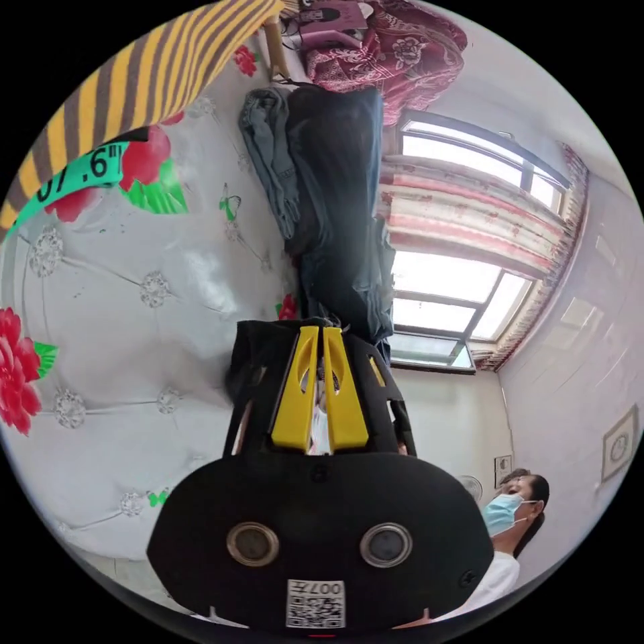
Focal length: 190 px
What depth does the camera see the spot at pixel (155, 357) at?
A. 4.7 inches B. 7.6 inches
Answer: B. 7.6 inches
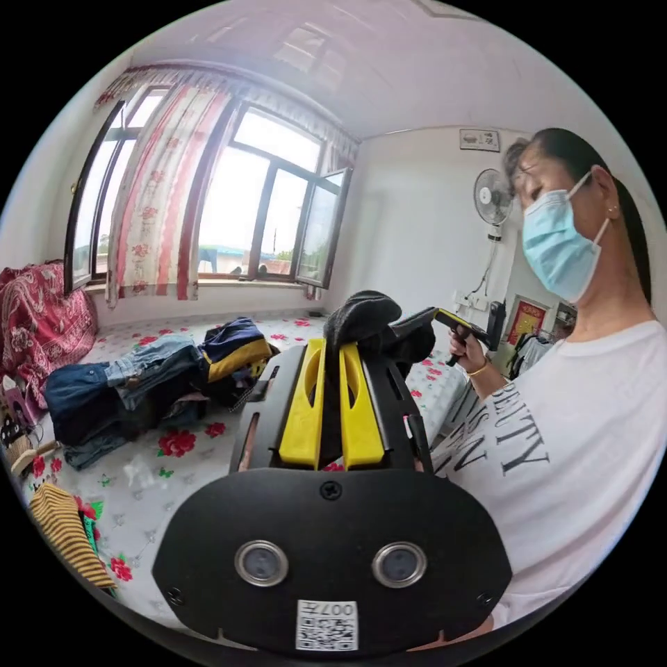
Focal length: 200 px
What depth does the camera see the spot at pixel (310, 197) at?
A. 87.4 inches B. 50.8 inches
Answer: A. 87.4 inches
